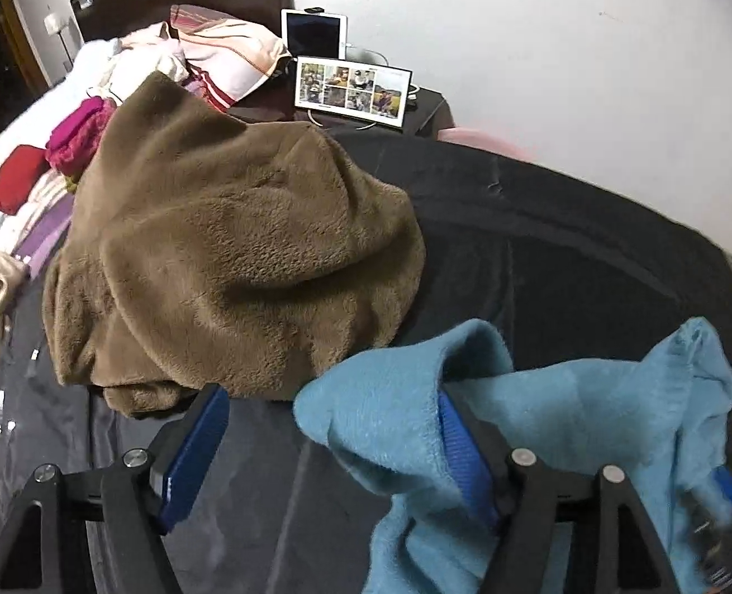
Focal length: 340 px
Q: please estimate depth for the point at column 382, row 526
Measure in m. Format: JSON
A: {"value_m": 0.19}
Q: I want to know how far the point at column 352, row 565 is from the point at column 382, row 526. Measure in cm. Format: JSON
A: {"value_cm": 4}
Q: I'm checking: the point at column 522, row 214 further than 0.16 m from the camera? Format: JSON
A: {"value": true}
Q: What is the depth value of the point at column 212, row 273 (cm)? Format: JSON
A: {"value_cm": 18}
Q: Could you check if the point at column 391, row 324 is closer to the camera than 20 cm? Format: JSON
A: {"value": false}
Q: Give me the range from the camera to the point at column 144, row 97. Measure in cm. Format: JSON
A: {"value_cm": 19}
